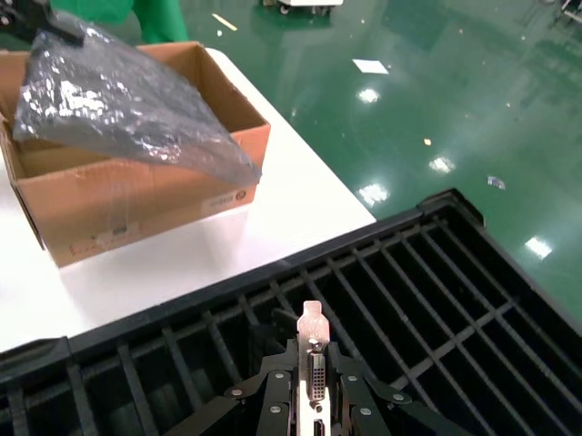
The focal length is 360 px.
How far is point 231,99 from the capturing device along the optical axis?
1.860 feet

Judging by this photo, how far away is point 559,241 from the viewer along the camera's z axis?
6.465 feet

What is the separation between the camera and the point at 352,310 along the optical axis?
403mm

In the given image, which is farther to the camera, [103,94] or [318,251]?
[318,251]

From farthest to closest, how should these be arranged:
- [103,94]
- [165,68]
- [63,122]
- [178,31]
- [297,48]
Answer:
1. [297,48]
2. [178,31]
3. [165,68]
4. [103,94]
5. [63,122]

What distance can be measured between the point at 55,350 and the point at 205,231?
0.296m

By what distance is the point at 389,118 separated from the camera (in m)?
2.318

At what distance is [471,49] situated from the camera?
3606mm

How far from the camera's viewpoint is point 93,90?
0.268 meters

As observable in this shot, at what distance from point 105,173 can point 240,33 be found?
253.9 cm

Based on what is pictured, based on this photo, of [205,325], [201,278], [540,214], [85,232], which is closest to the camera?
[205,325]

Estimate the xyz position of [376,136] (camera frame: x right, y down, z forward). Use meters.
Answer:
(0.506, -0.505, 2.147)

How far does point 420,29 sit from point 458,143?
1.919 meters

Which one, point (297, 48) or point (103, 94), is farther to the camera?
point (297, 48)

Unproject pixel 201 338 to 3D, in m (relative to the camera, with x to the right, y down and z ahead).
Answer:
(-0.090, 0.116, 0.350)

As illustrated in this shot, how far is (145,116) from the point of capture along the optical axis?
0.905 feet

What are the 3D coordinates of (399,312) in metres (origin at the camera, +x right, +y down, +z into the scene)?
(0.122, 0.105, 0.406)

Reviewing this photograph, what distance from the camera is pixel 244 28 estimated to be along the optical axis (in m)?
2.626

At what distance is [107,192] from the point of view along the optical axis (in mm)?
422

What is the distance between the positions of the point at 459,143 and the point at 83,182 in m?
2.420

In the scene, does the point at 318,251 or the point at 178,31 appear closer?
the point at 318,251

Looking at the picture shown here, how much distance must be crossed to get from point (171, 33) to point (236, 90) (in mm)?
1034

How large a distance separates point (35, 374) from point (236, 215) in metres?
0.364
